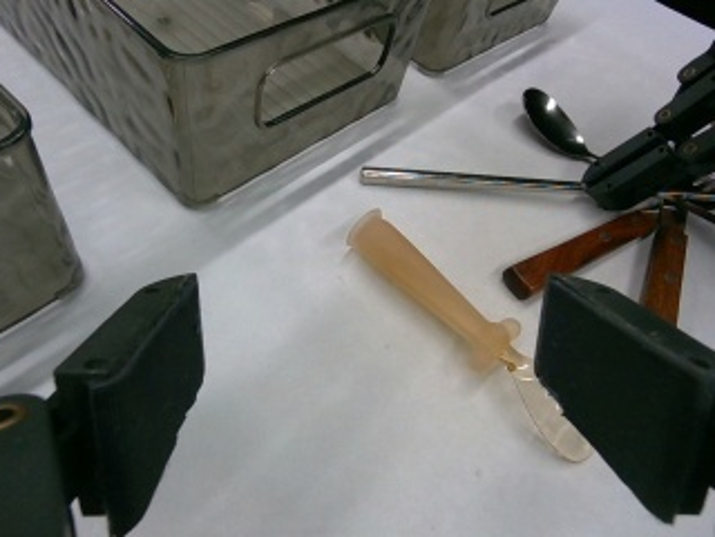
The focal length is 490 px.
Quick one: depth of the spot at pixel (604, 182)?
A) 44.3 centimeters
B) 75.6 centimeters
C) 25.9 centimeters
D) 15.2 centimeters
C
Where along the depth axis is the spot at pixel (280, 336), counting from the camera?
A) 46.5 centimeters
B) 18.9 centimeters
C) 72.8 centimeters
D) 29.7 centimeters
B
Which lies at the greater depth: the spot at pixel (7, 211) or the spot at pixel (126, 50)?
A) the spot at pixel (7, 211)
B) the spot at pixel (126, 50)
B
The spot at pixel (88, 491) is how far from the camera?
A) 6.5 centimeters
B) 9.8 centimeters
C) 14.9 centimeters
A
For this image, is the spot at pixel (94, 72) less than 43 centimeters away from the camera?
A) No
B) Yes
B
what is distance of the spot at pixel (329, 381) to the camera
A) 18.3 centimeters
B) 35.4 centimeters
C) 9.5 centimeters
A
